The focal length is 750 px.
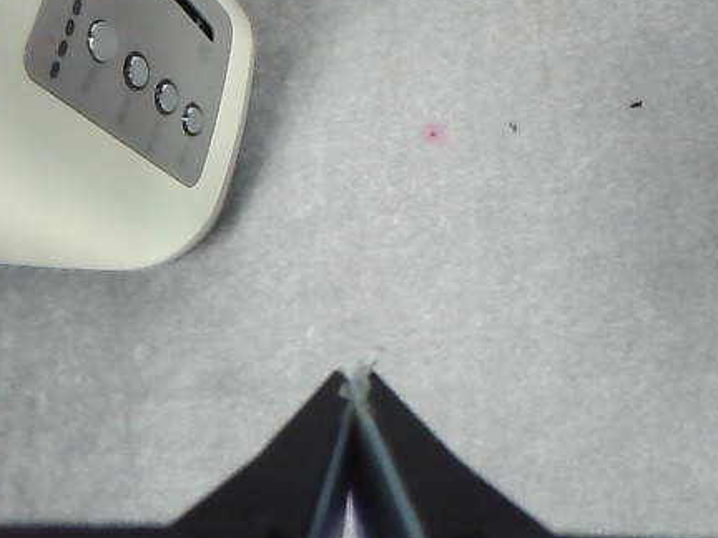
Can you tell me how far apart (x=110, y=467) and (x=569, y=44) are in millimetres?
283

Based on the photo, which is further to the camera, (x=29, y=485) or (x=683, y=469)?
(x=29, y=485)

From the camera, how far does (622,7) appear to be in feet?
1.078

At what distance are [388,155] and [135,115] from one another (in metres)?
0.120

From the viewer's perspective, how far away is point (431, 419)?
31.3 cm

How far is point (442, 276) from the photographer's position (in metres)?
0.324

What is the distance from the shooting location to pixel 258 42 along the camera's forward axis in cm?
37.8

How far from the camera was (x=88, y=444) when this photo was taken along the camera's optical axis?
1.166 feet

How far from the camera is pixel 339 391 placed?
0.391ft

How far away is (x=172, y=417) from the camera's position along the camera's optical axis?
34.6 centimetres

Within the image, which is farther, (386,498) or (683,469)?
(683,469)

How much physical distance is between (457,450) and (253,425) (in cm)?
9.1

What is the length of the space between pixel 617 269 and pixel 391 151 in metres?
0.113

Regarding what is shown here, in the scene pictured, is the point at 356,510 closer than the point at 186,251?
Yes

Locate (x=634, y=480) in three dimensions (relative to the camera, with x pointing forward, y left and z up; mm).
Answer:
(286, -104, -80)

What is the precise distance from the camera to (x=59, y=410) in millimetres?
364

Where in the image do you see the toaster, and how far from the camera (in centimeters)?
(20,93), 22.5 centimeters

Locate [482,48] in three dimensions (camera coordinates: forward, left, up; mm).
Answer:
(343, -57, 102)
